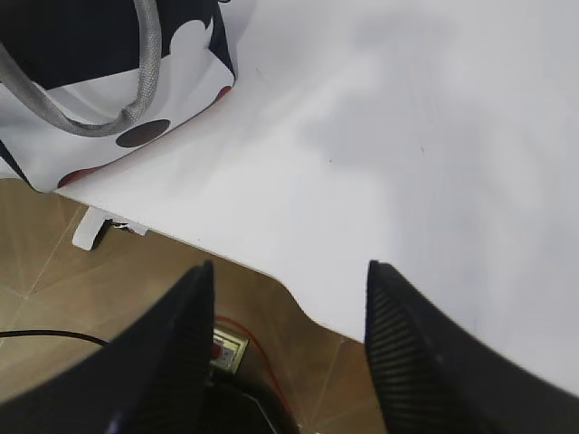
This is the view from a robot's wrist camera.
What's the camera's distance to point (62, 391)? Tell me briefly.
I'd say 7 centimeters.
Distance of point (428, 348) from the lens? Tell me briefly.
It's about 8 centimeters away.
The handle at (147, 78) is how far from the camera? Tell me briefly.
It's roughly 37 centimeters from the lens.
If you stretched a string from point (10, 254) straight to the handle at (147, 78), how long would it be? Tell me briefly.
Just about 116 centimeters.
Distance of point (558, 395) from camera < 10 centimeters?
Yes.
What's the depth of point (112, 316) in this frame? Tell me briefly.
Roughly 120 centimeters.
